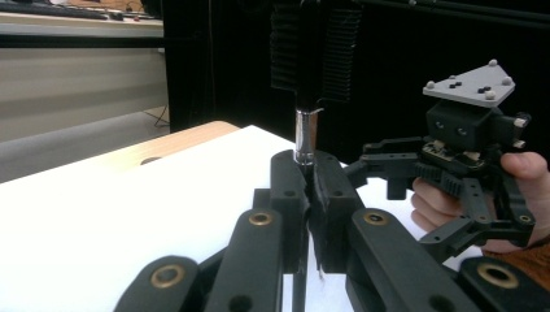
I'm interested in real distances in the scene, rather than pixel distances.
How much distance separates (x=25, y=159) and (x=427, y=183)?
1767 millimetres

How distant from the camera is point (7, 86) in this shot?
44.28 inches

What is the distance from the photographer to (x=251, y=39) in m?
1.346

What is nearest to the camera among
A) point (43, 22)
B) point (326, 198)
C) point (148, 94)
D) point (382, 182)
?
point (326, 198)

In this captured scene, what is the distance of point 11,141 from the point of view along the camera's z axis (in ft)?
4.305

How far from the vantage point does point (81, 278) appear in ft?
0.871

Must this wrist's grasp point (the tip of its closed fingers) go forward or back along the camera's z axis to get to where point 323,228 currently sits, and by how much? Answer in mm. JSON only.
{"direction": "back", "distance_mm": 34}

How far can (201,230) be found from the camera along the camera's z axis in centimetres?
34.7

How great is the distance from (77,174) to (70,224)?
0.454ft

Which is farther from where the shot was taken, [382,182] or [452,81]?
[382,182]

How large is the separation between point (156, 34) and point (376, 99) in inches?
47.96

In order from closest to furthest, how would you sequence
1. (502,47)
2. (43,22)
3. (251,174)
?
(251,174), (502,47), (43,22)

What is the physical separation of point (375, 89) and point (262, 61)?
542mm

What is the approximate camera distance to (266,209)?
7.4 cm

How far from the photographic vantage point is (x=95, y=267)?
0.279 m

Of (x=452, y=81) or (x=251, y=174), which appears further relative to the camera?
(x=251, y=174)

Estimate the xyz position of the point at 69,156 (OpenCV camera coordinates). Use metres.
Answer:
(-1.138, 0.004, 1.541)

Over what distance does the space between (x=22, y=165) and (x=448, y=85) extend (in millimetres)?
1771

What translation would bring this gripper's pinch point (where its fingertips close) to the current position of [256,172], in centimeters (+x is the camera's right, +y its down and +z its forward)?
(-4.3, 2.1, 37.6)

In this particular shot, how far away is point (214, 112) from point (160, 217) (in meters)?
1.303

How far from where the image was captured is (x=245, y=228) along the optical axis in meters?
0.066

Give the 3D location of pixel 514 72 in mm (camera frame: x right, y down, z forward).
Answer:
(730, -256, 854)

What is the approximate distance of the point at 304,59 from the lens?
0.082 metres

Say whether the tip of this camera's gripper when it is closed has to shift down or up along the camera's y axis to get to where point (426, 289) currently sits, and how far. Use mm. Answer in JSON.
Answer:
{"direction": "down", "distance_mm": 16}

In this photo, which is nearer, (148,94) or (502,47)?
(502,47)

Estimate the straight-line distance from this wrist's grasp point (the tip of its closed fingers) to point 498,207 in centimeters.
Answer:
17.9

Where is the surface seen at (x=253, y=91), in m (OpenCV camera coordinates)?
(-0.110, -0.321, 1.407)
